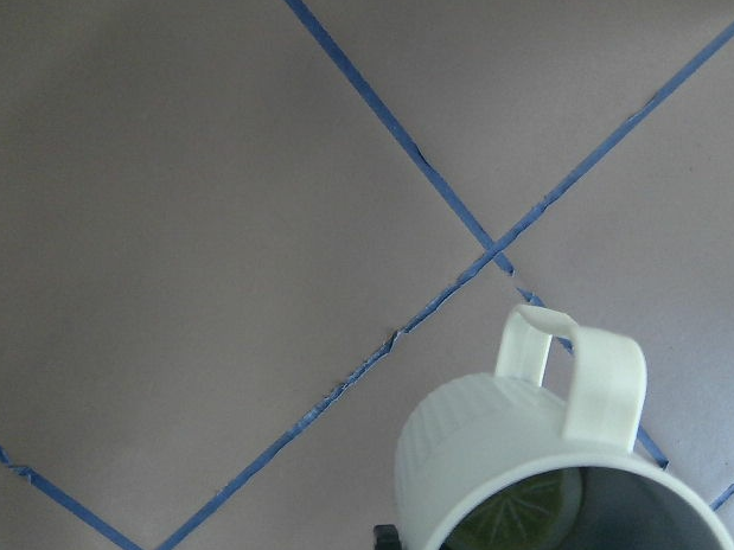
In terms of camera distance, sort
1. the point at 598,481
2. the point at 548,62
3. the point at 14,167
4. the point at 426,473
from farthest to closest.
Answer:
1. the point at 548,62
2. the point at 14,167
3. the point at 598,481
4. the point at 426,473

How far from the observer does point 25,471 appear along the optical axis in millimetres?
432

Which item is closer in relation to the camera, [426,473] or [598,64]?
[426,473]

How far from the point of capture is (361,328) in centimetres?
46.4

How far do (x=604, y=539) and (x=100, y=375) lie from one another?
374 mm

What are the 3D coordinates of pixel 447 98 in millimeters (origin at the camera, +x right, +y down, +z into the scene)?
(64, -140, 439)

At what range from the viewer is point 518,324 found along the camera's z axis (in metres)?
0.252

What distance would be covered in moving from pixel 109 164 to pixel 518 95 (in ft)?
1.051

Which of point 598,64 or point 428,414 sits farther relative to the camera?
point 598,64

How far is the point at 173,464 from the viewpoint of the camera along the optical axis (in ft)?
1.492

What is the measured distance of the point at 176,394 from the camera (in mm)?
443

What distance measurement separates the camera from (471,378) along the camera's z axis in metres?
0.240

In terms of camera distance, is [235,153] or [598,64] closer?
[235,153]

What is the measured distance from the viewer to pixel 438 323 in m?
0.477

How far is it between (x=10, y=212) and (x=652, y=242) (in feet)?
1.728

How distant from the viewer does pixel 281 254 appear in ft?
1.437

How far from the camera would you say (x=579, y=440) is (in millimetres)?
180

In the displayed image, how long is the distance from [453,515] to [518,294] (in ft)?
1.168

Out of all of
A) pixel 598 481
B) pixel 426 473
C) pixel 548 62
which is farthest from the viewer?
pixel 548 62

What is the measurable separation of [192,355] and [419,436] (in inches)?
11.22

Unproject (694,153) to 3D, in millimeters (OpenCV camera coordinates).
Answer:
(293, -109, 492)

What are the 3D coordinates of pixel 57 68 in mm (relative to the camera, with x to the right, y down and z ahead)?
(-214, -143, 382)

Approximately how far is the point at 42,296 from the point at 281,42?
25.8 cm
